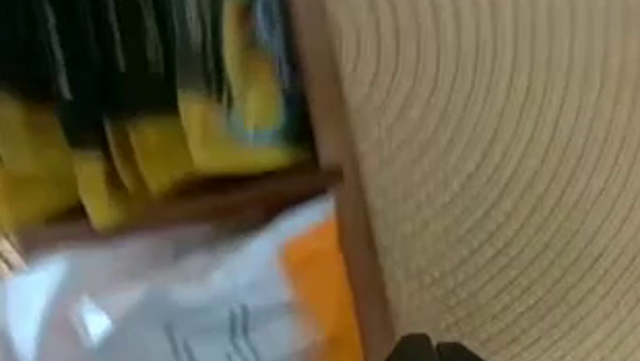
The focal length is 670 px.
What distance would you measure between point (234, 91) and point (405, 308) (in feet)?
0.332

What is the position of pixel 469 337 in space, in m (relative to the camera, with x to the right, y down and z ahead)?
(0.047, 0.049, 0.203)

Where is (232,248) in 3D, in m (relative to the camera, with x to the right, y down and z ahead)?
(-0.019, 0.015, 0.146)

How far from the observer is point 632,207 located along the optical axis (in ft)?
0.639

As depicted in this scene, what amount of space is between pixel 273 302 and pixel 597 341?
4.54 inches

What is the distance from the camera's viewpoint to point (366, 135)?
7.70 inches

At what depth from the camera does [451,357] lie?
3.73 inches

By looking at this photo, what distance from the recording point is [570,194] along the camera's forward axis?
0.641 ft

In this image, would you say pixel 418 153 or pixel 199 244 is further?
pixel 418 153

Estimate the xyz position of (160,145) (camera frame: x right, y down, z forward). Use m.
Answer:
(-0.026, -0.006, 0.115)

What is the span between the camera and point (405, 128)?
19.5cm

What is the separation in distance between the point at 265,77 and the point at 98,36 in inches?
1.64

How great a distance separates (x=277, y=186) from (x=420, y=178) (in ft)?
0.206

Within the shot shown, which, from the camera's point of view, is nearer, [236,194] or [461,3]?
[236,194]

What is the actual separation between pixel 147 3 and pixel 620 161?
14.3 centimetres

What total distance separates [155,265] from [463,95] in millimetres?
100

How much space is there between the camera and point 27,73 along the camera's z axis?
109mm

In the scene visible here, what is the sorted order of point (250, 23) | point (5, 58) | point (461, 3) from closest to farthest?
point (5, 58), point (250, 23), point (461, 3)

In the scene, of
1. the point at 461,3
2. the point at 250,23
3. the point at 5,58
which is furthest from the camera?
the point at 461,3

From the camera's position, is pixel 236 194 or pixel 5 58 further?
pixel 236 194

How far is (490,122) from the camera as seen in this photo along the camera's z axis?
19.3 cm

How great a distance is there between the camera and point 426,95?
0.193m

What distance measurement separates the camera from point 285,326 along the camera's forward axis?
0.482ft
